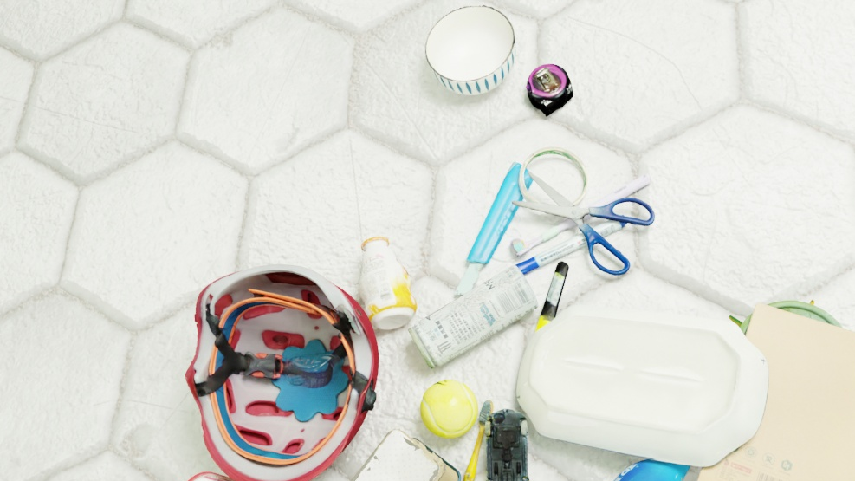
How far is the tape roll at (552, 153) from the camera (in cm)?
97.4
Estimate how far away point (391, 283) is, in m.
0.92
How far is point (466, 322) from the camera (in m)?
0.89
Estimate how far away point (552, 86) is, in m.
0.99
